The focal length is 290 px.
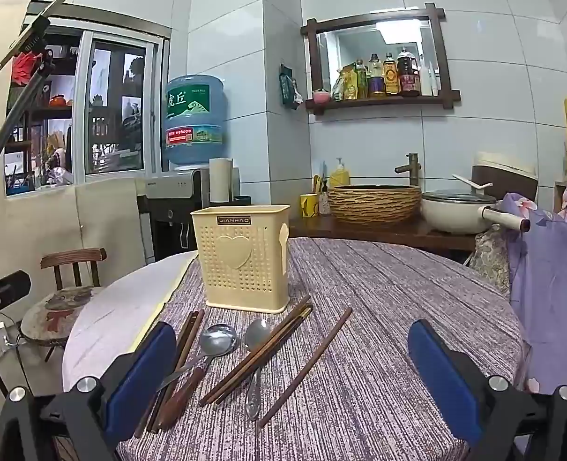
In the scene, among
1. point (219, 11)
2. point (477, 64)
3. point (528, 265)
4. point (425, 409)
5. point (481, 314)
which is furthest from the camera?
point (219, 11)

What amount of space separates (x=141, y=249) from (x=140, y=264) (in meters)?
0.07

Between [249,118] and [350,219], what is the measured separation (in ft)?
2.00

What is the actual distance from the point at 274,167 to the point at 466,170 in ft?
2.89

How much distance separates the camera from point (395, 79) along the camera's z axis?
44.09 inches

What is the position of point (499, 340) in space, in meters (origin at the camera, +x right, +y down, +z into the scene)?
(0.276, 0.138, 0.272)

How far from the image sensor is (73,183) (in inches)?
35.92

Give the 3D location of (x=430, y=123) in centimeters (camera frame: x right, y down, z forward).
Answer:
(68.2, -50.6, 115.7)

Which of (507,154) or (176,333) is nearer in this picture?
(176,333)

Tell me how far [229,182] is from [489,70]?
4.297ft

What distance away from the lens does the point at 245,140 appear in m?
1.21

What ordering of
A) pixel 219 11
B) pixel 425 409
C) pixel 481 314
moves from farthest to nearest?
pixel 219 11 → pixel 481 314 → pixel 425 409

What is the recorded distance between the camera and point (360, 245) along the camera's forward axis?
77.5cm

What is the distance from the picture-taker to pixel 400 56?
3.508ft

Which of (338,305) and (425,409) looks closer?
(425,409)

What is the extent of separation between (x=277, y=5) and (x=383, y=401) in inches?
62.38

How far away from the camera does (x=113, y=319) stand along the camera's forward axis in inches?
15.49

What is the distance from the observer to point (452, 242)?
2.651 ft

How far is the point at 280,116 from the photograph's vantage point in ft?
4.01

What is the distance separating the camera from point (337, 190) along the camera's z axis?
3.410 ft

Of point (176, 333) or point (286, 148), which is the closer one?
point (176, 333)

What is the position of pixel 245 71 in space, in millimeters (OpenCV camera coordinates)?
(-173, -712, 1140)

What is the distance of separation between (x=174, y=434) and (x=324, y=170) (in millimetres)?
1403
